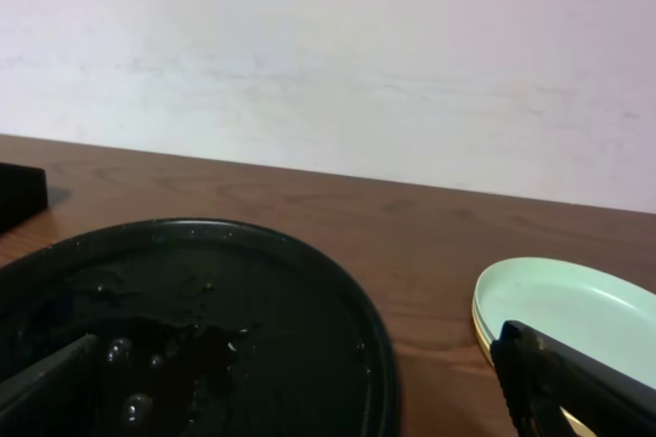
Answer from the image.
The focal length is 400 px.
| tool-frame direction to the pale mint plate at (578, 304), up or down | down |
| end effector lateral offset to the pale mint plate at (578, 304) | 10.4 inches right |
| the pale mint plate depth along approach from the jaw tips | 8.8 inches |
